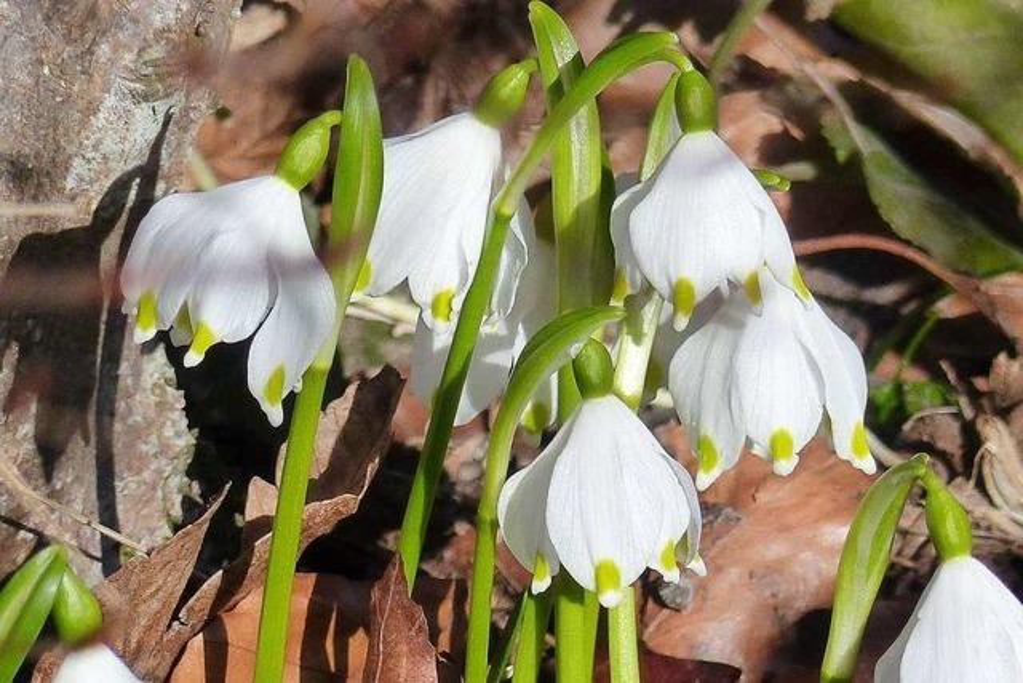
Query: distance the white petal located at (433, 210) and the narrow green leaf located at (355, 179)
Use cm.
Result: 2.0cm
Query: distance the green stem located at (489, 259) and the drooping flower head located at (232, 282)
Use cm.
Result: 3.0cm
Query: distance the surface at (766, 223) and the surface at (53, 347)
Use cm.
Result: 12.0cm
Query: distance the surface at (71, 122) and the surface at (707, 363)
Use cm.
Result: 9.7cm
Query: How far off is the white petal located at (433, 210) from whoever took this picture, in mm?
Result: 278mm
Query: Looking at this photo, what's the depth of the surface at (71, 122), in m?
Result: 0.322m
